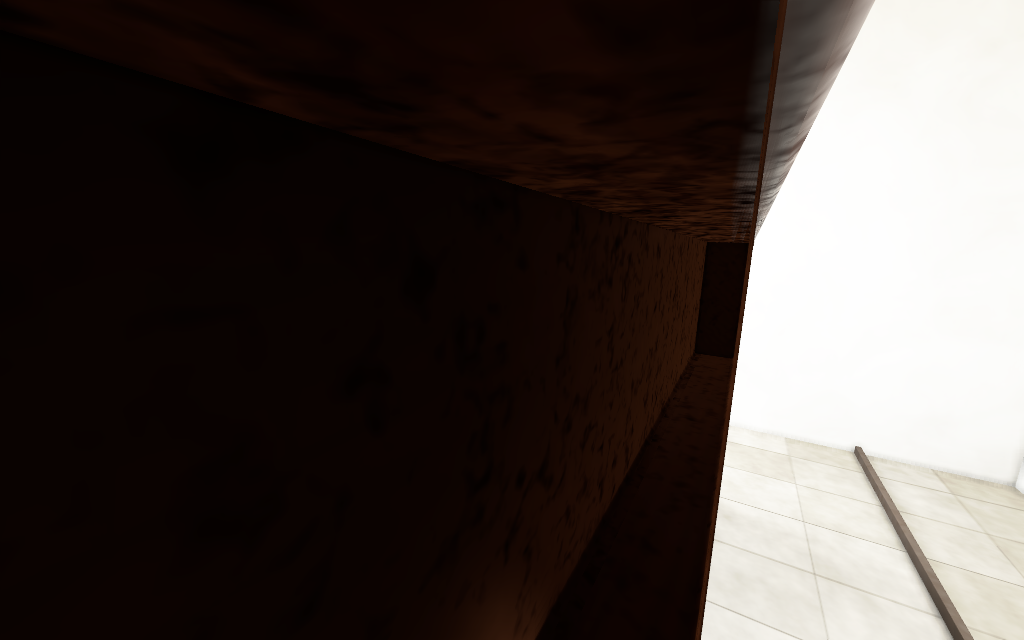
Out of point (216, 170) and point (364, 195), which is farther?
point (364, 195)

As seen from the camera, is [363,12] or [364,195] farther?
[364,195]

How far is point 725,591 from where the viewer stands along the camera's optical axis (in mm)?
1478

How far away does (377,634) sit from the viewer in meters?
0.248

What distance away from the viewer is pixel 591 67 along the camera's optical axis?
0.112 m

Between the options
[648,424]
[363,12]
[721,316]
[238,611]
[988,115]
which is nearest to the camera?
[363,12]

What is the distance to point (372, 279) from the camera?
8.37 inches

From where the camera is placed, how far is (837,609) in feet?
4.651

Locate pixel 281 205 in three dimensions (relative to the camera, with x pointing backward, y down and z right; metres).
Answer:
(-0.167, -0.048, -0.096)

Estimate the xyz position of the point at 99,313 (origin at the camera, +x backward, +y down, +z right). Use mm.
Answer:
(-123, -2, -126)

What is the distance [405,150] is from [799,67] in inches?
6.95

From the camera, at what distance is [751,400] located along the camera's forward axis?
2.816 meters

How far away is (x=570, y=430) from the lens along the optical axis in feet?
1.689

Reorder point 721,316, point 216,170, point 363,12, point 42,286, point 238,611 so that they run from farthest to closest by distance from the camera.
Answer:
point 721,316 > point 238,611 > point 216,170 > point 42,286 > point 363,12

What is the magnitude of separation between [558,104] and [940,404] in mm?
3346

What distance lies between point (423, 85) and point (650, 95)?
0.073 m

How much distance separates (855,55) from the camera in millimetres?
2305

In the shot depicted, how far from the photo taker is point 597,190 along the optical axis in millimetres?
345

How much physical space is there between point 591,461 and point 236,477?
1.743 feet

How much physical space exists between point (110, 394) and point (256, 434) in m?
0.052

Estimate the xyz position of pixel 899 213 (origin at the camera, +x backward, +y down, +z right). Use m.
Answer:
(-2.306, -0.610, 2.220)

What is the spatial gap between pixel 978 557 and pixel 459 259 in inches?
104.50

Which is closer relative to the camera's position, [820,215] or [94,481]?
[94,481]
